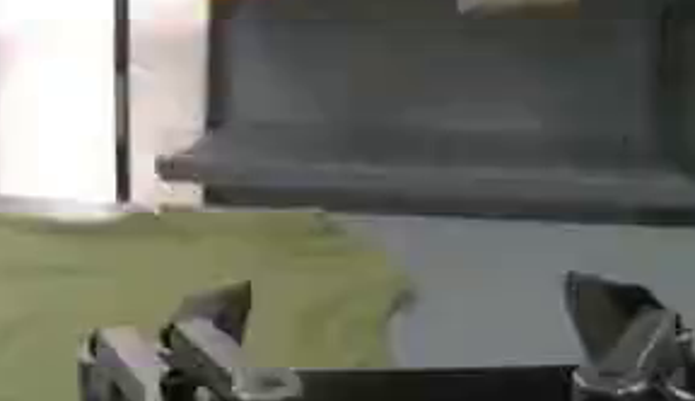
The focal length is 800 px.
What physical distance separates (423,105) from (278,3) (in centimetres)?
36.4

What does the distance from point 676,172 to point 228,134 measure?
0.836 m

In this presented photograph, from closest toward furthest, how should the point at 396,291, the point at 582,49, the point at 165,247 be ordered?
the point at 396,291 < the point at 165,247 < the point at 582,49

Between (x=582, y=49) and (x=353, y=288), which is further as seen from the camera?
(x=582, y=49)

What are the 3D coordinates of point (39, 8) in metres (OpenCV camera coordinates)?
(-0.749, -0.469, 1.962)

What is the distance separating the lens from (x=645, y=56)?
1553 mm

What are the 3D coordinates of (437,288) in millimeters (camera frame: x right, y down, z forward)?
(65, 61, 571)

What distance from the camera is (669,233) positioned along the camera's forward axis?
2.394 ft

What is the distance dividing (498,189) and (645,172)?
0.275 m

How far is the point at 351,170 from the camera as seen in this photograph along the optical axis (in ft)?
4.287

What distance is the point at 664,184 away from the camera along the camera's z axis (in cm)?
126.7

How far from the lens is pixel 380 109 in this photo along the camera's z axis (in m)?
1.655

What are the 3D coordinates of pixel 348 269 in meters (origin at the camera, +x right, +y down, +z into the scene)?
(0.002, 0.050, 0.605)

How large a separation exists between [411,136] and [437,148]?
108mm

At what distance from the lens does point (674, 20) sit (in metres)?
1.493

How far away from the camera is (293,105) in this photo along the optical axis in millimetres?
1678

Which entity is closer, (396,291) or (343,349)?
(343,349)

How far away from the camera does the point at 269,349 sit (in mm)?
465

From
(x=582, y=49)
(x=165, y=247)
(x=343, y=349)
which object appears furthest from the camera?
(x=582, y=49)

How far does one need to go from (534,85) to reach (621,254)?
3.246 feet

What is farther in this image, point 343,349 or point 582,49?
point 582,49

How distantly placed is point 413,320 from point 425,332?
19 mm

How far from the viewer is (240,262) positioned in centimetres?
61.5
